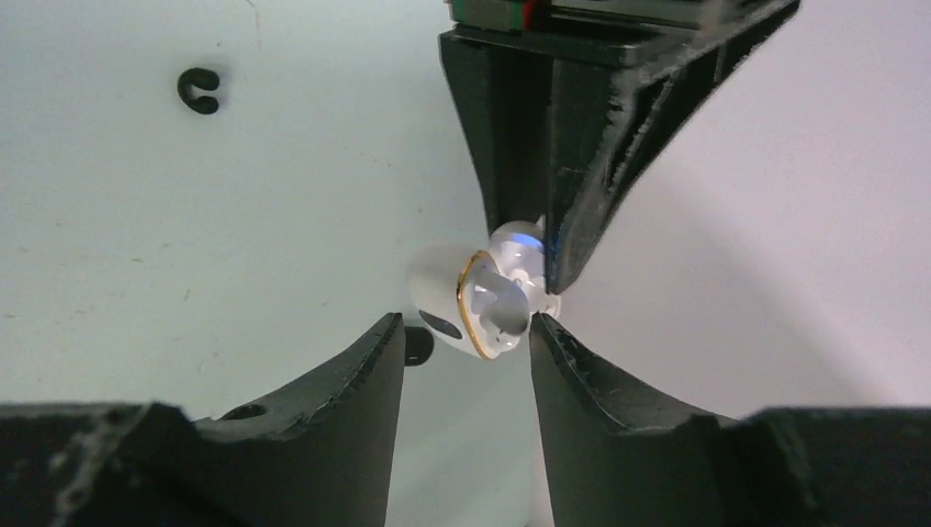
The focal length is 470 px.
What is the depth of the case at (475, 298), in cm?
17.0
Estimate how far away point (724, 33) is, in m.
0.12
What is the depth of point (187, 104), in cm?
28.3
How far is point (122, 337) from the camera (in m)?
0.29
